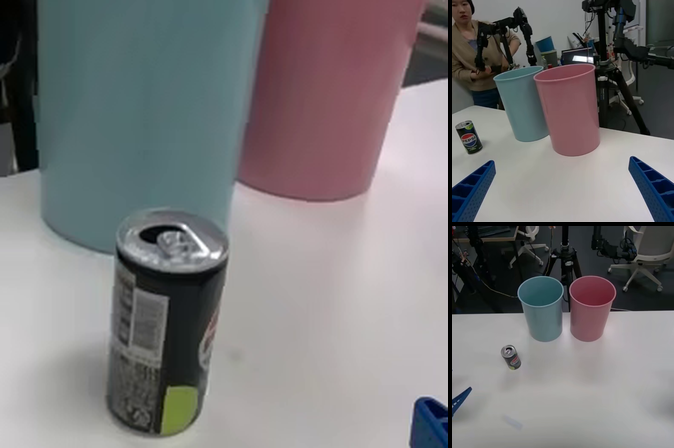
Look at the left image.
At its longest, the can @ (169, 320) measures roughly 11cm.
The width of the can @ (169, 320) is 5cm.
